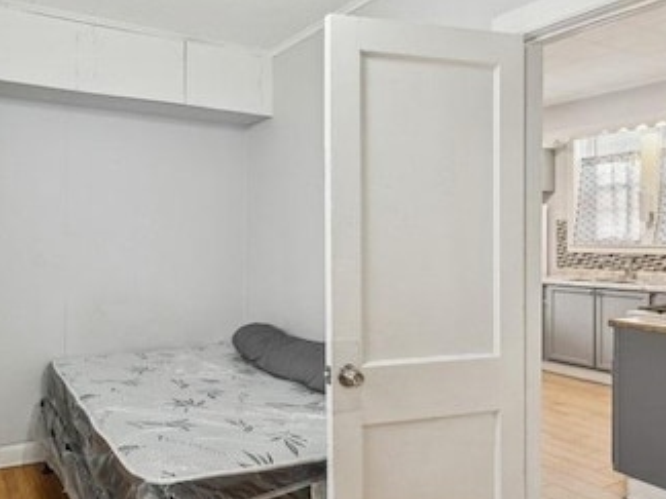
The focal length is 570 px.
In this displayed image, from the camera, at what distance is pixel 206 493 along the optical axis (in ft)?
6.00

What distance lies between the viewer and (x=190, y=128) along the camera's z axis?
12.7 feet

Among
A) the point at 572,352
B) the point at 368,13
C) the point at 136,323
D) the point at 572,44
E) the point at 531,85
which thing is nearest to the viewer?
the point at 531,85

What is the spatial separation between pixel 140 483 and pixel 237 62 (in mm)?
2778

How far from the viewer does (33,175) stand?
3218 millimetres

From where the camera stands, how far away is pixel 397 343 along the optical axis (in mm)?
2035

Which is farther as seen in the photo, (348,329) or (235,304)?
(235,304)

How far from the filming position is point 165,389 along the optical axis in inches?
111

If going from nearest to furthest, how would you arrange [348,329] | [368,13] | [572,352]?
[348,329] < [368,13] < [572,352]

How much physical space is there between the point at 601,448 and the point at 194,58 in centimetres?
361

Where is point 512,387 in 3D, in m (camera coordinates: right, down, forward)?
(0.63, 0.50, 2.27)

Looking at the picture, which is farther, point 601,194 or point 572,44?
point 601,194

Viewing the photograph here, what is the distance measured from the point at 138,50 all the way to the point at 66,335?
1.83 m

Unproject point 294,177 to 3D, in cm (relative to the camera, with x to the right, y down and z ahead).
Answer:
(-27, -46, 364)

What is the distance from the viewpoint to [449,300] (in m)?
2.14

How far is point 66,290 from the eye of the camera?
3344mm

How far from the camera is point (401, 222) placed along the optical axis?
2.04 meters

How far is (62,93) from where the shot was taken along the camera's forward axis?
3.09 meters

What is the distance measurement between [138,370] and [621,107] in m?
5.03

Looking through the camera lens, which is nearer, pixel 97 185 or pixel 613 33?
pixel 97 185

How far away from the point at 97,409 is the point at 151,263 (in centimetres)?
145

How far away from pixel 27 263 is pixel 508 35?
2.80 metres

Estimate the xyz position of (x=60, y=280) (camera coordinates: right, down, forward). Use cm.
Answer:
(-171, 20, 332)
